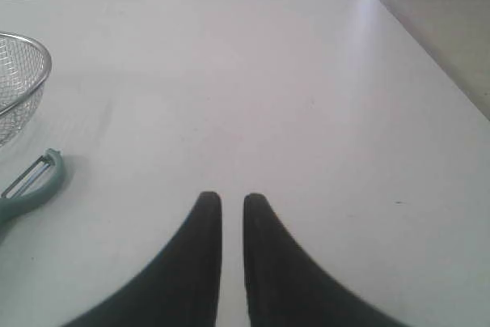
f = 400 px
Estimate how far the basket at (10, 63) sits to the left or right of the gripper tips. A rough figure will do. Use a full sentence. To be in line with the basket at (10, 63), the fingertips should slide 24 centimeters left.
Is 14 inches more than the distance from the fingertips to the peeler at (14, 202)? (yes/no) Yes.
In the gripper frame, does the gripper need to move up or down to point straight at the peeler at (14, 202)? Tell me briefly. You'd move down.
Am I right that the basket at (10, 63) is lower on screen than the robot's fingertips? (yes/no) No.
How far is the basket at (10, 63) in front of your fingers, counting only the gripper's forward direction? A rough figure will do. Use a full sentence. Only counting the approach direction, the basket at (10, 63) is forward of the fingertip plane by 33 centimeters.
